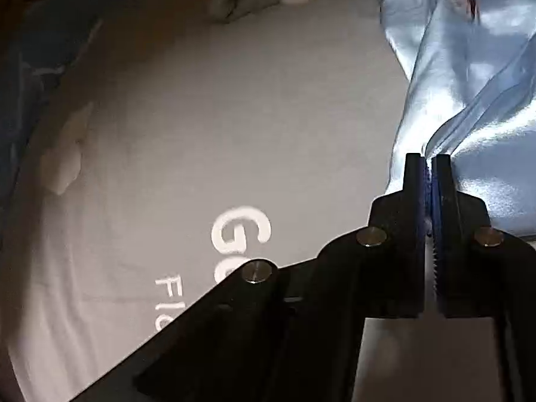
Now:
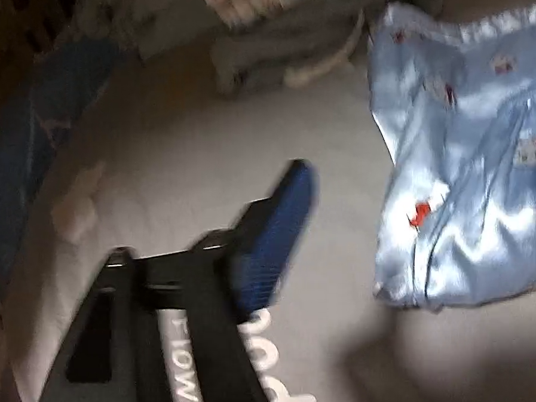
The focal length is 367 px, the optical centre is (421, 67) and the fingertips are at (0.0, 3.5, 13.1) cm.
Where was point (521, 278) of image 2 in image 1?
out of view
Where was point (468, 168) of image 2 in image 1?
[504, 79]
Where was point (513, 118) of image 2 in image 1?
out of view
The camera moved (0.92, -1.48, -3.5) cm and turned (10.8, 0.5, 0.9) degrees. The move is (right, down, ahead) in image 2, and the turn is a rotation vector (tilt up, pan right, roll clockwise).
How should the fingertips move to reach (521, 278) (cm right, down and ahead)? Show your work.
Match in image 1: out of view, so can't triangulate
Depth by eye ≈ 14.1 cm
Right of the camera ≈ 4.5 cm
Down from the camera ≈ 9.5 cm
Offset = (right, down, depth) − fingertips = (4.5, 9.5, 14.1) − (0.0, 3.5, 13.1) = (4.5, 6.0, 1.0) cm
Between the fingers? no
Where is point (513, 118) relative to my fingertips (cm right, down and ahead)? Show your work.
Match in image 1: out of view, so can't triangulate
Depth by eye ≈ 21.7 cm
Right of the camera ≈ 5.6 cm
Down from the camera ≈ 3.1 cm
Offset = (right, down, depth) − fingertips = (5.6, 3.1, 21.7) − (0.0, 3.5, 13.1) = (5.6, -0.4, 8.6) cm
Between the fingers? no
